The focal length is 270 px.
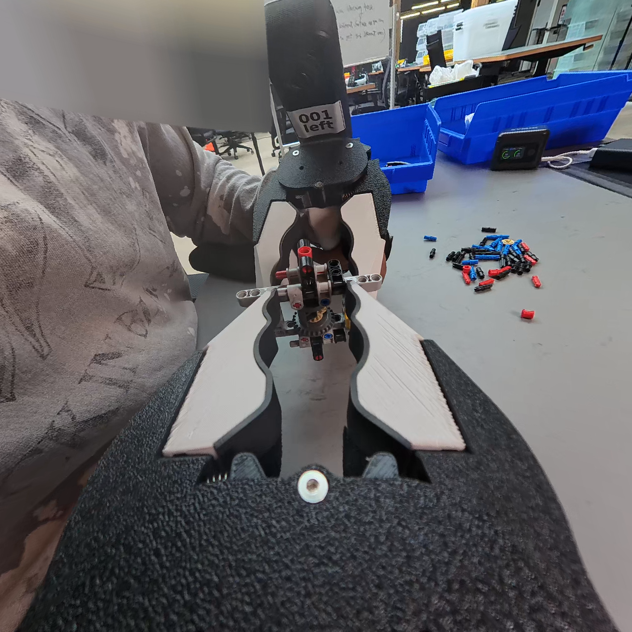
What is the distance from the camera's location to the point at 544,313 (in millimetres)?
231

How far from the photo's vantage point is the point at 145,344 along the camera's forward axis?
0.217 meters

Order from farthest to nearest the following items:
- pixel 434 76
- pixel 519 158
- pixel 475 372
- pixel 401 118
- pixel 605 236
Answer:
pixel 434 76 > pixel 401 118 > pixel 519 158 > pixel 605 236 > pixel 475 372

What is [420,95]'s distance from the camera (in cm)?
440.6

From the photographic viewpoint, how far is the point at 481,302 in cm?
25.3

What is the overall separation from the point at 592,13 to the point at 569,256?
6.378 meters

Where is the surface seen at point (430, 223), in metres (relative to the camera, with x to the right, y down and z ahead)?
(0.168, -0.135, 0.389)

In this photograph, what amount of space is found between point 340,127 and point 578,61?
21.005 ft

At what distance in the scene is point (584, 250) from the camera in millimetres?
286

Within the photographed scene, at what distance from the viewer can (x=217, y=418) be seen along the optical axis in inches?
2.71

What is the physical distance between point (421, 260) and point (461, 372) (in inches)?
10.59

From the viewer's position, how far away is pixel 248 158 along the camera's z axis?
14.493 ft

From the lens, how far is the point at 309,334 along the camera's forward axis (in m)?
0.167

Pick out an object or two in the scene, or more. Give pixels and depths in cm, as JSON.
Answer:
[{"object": "lit screen", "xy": [518, 150], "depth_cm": 46.7}]

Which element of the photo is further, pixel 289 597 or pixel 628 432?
pixel 628 432

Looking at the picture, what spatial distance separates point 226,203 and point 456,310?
1.019 feet

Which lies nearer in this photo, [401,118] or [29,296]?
[29,296]

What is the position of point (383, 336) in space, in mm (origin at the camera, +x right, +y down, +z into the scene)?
(25, 8, 98)
